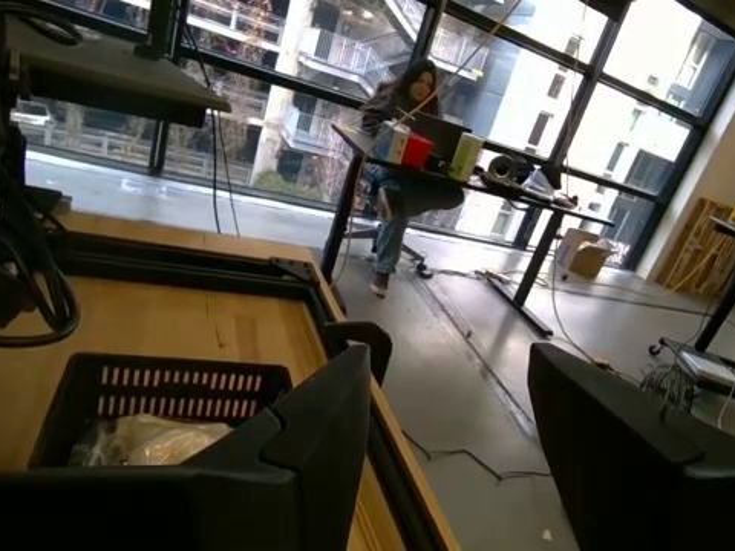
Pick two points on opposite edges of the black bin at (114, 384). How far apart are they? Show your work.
Physical span ≈ 15.0 cm
Edges: (46, 416), (265, 364)
Span in pixels = sqrt((265 - 46)^2 + (416 - 364)^2) = 225 px
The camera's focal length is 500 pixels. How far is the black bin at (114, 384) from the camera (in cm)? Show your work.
Distance = focal length * physical span / span in pixels = 500 * 15.0 / 225 = 33.3 cm
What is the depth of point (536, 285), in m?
3.896
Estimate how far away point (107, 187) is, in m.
2.880
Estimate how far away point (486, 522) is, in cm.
154.4
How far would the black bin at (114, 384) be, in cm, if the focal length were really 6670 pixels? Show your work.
Distance = focal length * physical span / span in pixels = 6670 * 15.0 / 225 = 444.7 cm
